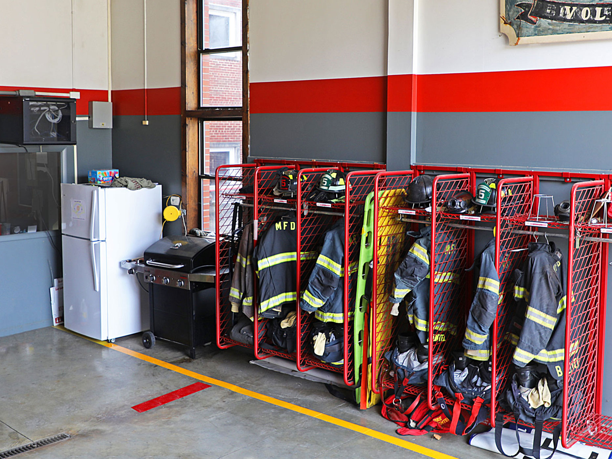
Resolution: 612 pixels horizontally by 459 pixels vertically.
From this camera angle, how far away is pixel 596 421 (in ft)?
13.7

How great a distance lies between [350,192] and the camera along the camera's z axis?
477 centimetres

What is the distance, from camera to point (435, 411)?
171 inches

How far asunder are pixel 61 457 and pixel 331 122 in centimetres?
305

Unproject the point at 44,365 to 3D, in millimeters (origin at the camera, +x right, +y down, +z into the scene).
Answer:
(-2153, 1116, 5496)

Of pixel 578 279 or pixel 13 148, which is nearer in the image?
pixel 578 279

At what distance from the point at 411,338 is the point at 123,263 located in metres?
2.85

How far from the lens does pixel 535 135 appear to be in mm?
4291

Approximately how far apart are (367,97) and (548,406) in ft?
8.10

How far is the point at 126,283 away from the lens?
615 cm

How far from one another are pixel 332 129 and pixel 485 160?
1.30 m

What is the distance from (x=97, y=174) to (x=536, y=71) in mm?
4143

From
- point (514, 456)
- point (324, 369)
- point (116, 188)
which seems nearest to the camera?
point (514, 456)

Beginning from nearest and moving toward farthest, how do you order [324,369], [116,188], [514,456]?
[514,456], [324,369], [116,188]

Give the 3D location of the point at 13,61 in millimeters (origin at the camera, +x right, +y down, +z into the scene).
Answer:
(-2674, -1540, 6091)

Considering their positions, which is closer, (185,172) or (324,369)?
(324,369)

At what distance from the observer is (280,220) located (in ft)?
15.9

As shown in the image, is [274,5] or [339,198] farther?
[274,5]

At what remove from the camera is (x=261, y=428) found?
172 inches

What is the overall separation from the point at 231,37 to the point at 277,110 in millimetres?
975

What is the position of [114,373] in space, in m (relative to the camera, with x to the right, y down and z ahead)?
(-1.52, 1.14, 5.33)

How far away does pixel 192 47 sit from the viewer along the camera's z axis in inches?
246

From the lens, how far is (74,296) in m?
6.27
